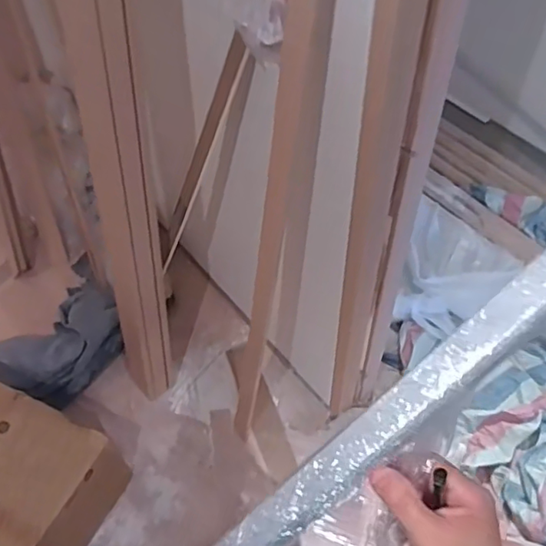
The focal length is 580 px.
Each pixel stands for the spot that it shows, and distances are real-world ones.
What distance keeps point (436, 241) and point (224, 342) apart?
717 mm

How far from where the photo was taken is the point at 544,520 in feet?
4.121

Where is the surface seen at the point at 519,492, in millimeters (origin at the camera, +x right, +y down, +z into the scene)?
(584, 521, 1311)

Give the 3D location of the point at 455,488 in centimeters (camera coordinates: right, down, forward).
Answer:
(13.2, 15.7, 40.4)

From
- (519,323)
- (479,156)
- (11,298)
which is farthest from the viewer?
(479,156)

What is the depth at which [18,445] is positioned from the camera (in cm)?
124.2

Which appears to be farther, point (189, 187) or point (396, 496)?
point (189, 187)

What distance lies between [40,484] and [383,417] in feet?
3.420

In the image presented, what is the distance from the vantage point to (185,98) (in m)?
1.255

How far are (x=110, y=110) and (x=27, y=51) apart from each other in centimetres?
75.1

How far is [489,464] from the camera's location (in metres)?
1.355

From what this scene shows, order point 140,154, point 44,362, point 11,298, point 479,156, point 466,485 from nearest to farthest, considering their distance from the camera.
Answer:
1. point 466,485
2. point 140,154
3. point 44,362
4. point 11,298
5. point 479,156

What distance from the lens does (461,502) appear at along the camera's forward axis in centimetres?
39.7

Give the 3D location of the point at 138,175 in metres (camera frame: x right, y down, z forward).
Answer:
(-0.250, -0.179, 1.103)

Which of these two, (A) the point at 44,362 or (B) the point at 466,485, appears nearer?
(B) the point at 466,485

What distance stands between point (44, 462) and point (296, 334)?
644 millimetres

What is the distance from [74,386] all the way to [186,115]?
0.791 meters

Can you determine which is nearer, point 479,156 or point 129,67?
point 129,67

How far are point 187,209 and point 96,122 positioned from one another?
26.5cm

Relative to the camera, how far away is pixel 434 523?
1.265 ft

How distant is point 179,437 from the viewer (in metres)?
1.507

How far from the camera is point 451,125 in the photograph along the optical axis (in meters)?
2.101

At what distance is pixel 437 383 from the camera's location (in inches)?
14.81
